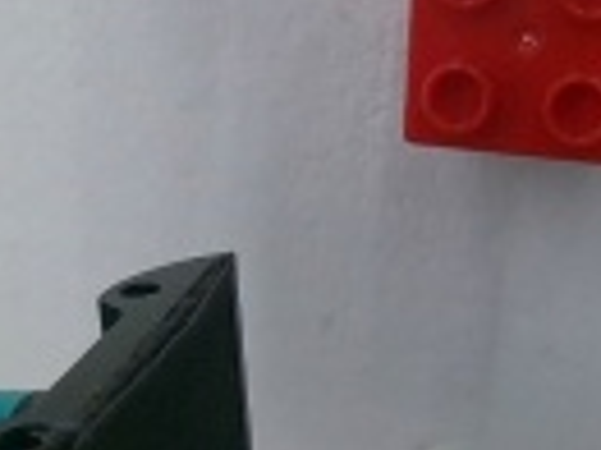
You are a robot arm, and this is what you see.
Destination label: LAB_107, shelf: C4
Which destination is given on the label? The destination on the label is LAB_107.
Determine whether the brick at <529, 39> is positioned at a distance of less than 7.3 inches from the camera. Yep.
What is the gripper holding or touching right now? The gripper doesn't appear to be holding or touching anything.
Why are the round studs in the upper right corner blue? They're not blue, they're red.
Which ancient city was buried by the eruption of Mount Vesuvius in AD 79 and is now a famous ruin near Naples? The city was Pompeii.
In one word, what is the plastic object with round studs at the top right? Brick
